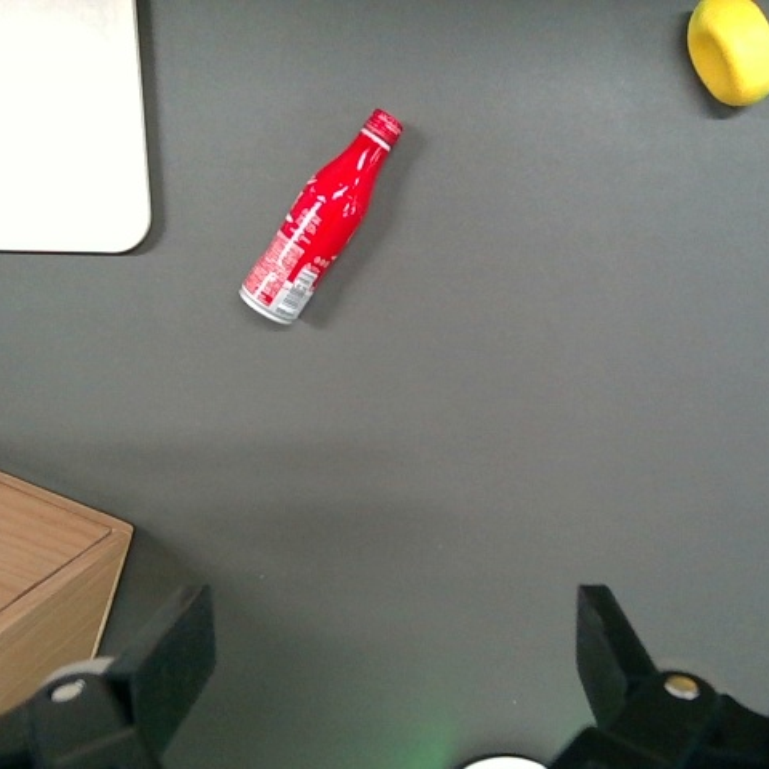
Judging by the image, how wide do you think the bottle seen at <329, 209> is?
roughly 50 millimeters
how long is the bottle seen at <329, 209> actually, not in the image
roughly 186 millimeters
